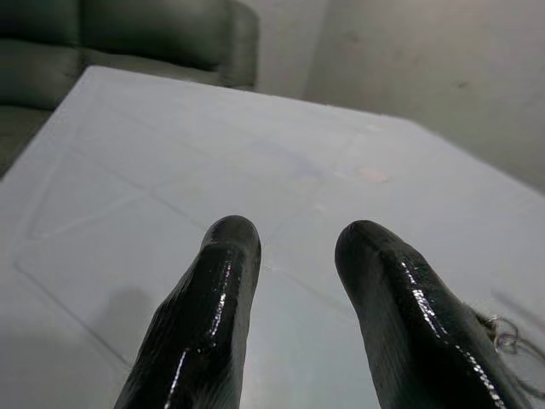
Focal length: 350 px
When the spot at pixel (93,232) and the spot at pixel (129,208) are compared by distance to the camera, the closer is the spot at pixel (93,232).
When the spot at pixel (229,299) and the spot at pixel (140,235) are compared by distance to the camera, the closer is the spot at pixel (229,299).
When the spot at pixel (28,372) and the spot at pixel (204,277) are compared by distance to the camera, the closer is the spot at pixel (204,277).
Between the spot at pixel (129,208) and the spot at pixel (303,153), the distance is 275 millimetres.
From the viewpoint of this photo, the spot at pixel (303,153) is 483 millimetres away.
The segment joining the spot at pixel (204,277) and the spot at pixel (93,232) has a length of 195 millimetres.
